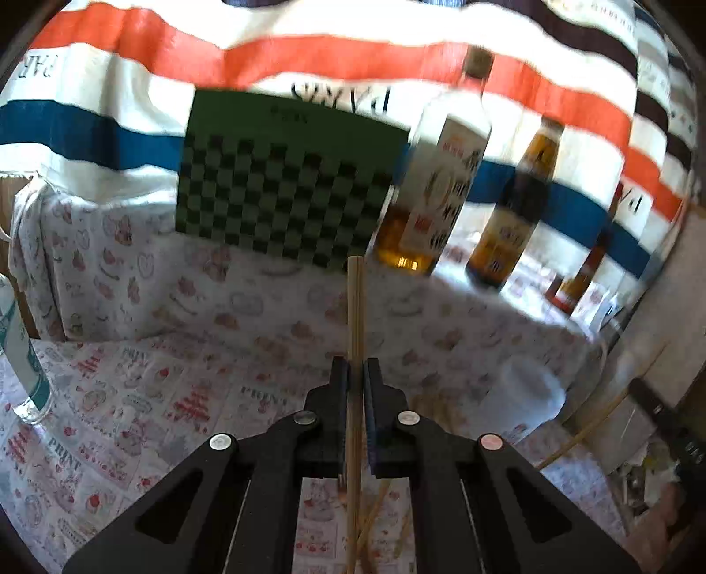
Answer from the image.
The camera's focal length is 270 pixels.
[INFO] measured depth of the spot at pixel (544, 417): 21.6 cm
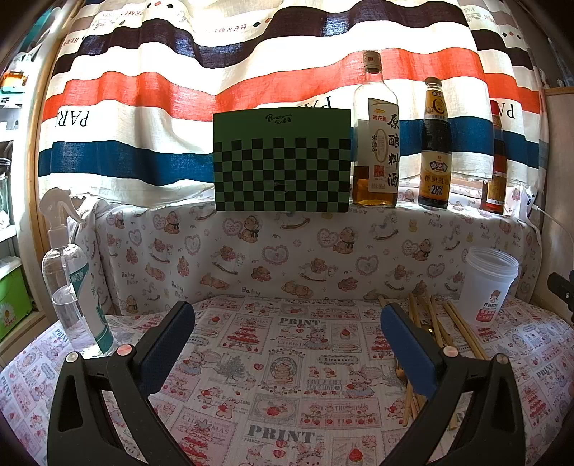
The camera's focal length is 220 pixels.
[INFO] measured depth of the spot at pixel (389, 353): 21.1 cm
